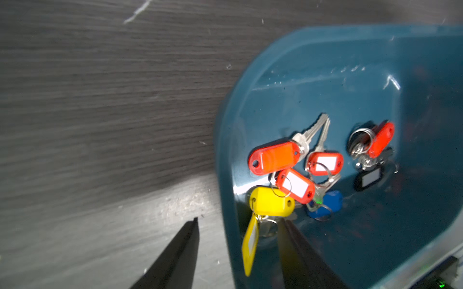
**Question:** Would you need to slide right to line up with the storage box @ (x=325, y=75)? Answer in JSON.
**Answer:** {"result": true}

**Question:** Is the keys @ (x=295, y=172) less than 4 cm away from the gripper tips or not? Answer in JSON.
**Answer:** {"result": false}

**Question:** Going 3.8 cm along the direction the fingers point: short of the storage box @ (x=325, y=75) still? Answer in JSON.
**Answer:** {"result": true}

